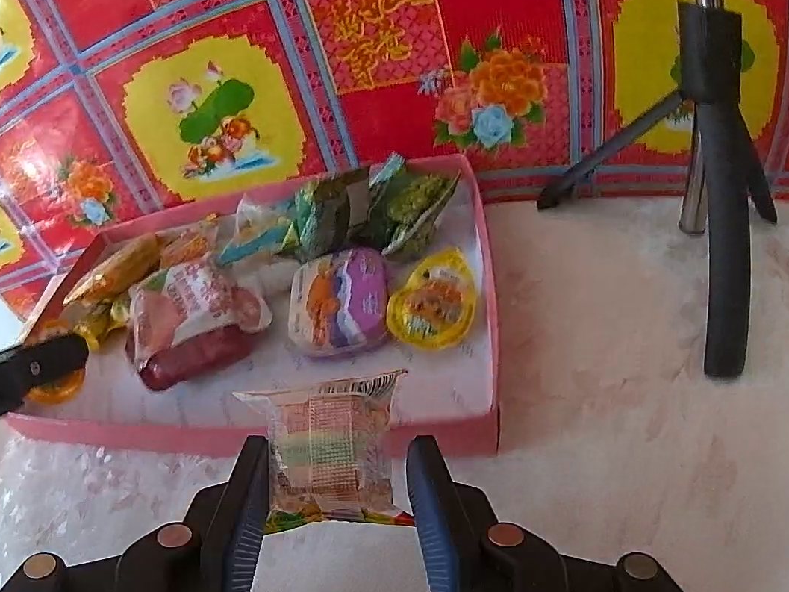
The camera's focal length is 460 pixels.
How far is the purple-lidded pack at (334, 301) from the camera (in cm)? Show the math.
Actual size: about 4.7 cm
Opposite edges: (290, 301), (387, 301)
Size in the image = 387 - 290 = 97 px
Distance = focal length * actual size / size in the image = 460 * 4.7 / 97 = 22.3 cm
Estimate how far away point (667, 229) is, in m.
0.21
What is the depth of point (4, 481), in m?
0.22
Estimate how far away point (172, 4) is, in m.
0.19
